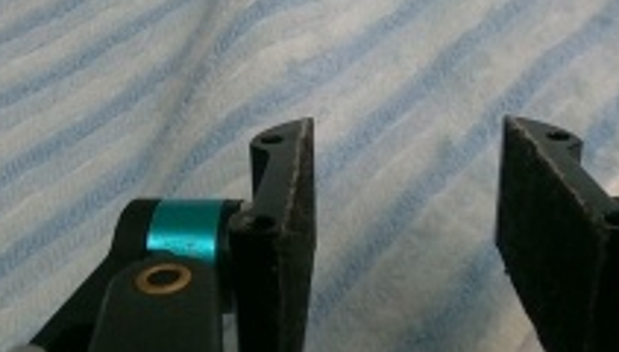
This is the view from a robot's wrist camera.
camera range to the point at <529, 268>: 0.089m
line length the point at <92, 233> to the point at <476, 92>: 0.088m
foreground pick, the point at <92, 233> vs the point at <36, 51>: the point at <92, 233>
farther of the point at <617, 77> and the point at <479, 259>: the point at <617, 77>
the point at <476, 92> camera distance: 0.143m
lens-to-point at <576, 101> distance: 0.141m
